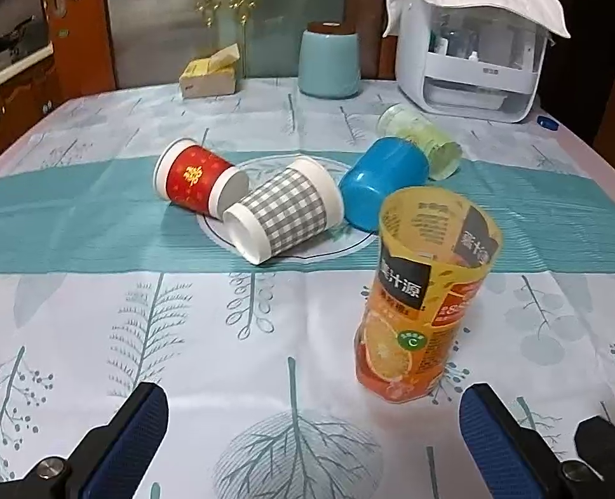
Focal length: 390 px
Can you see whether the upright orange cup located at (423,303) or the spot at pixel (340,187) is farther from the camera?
The spot at pixel (340,187).

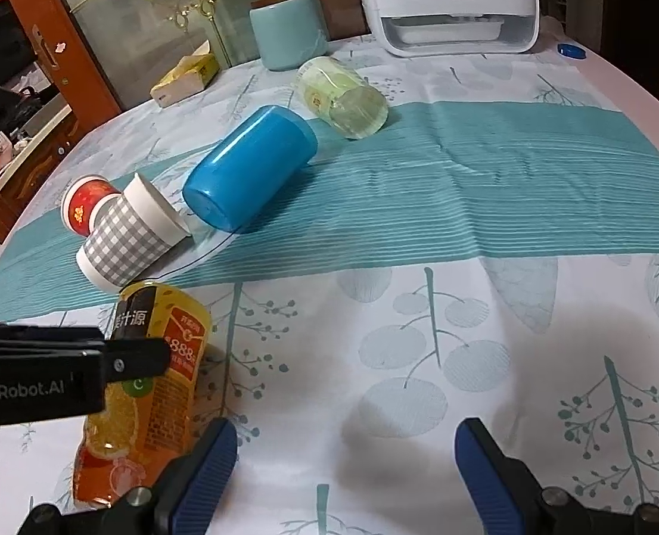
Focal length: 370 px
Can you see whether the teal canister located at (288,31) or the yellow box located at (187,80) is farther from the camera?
The yellow box.

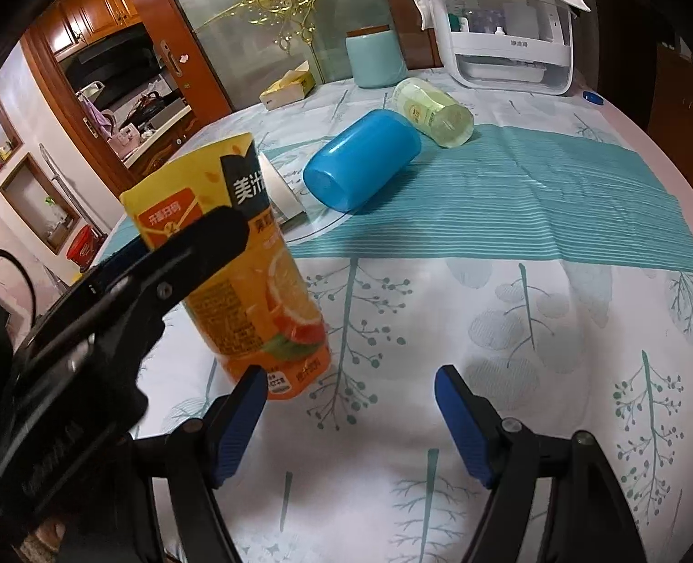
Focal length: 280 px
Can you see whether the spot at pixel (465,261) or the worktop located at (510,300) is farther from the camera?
The spot at pixel (465,261).

